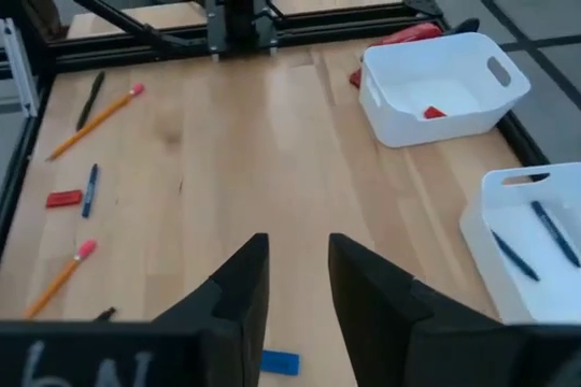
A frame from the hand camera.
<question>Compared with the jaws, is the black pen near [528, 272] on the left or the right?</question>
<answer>right</answer>
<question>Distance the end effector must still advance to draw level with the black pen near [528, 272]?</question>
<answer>0.25 metres</answer>
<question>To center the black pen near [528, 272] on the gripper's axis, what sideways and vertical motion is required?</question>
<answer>0.30 metres right / 0.17 metres down</answer>
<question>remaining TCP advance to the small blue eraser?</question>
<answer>0.18 metres</answer>
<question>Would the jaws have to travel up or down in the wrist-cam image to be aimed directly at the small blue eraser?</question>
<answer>down</answer>
